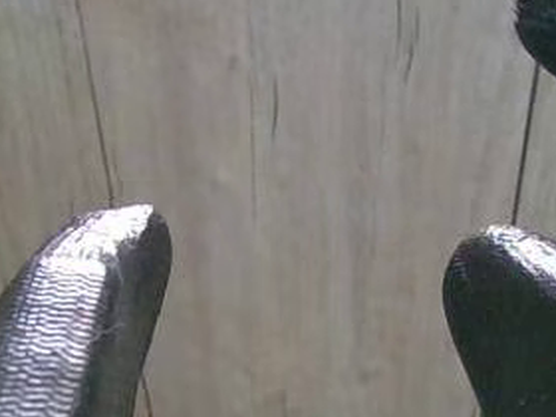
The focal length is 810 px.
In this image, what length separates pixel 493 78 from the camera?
2.082 ft

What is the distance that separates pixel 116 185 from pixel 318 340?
10.52 inches

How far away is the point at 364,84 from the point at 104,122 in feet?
0.821

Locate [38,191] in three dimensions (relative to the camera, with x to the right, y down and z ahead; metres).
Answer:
(-0.247, -0.018, 0.823)

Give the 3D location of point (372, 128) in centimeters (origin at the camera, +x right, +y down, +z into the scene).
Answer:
(8.0, -6.9, 68.7)

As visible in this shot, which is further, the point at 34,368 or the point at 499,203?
the point at 499,203

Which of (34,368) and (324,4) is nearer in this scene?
(34,368)

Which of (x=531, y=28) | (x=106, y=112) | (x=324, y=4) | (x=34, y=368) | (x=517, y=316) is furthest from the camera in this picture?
(x=106, y=112)

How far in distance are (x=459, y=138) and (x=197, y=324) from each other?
14.59 inches

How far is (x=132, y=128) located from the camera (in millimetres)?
747

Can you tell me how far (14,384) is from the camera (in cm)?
6.3

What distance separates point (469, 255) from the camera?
108 millimetres

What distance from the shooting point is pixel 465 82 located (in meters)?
0.642

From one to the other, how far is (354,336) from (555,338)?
77.5 cm

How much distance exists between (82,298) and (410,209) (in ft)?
2.196

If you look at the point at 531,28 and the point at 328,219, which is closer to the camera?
the point at 531,28

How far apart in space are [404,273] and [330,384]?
0.189 m

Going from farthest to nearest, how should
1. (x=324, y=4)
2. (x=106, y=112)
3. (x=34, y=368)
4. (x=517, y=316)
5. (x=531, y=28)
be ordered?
(x=106, y=112) > (x=324, y=4) > (x=531, y=28) > (x=517, y=316) > (x=34, y=368)

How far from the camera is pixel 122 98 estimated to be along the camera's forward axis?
72.9 cm

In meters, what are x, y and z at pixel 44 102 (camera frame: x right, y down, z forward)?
(-0.221, -0.101, 0.753)

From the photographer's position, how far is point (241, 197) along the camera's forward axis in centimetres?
76.6

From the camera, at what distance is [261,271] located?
81.8 cm

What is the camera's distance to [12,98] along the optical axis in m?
0.761
